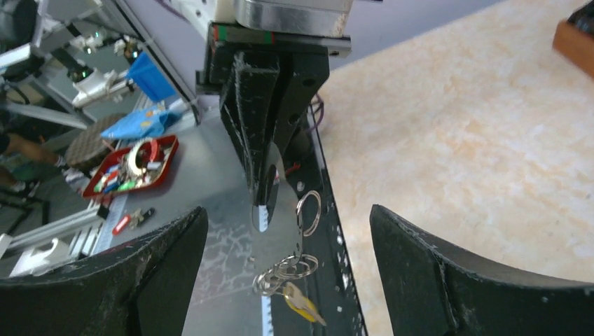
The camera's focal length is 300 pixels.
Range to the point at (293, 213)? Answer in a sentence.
The camera is separated from the point at (293, 213) by 16.1 cm.

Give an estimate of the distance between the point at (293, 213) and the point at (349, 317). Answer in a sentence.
As the crow flies, the point at (293, 213) to the point at (349, 317) is 26.4 cm.

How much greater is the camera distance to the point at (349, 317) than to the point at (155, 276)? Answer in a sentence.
The front-to-back separation from the point at (155, 276) back to the point at (349, 317) is 27.2 cm.

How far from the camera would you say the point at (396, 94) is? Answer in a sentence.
The point at (396, 94) has a depth from the camera of 59.2 cm.

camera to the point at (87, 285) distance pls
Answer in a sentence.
The distance from the camera to the point at (87, 285) comes out to 6.2 cm.

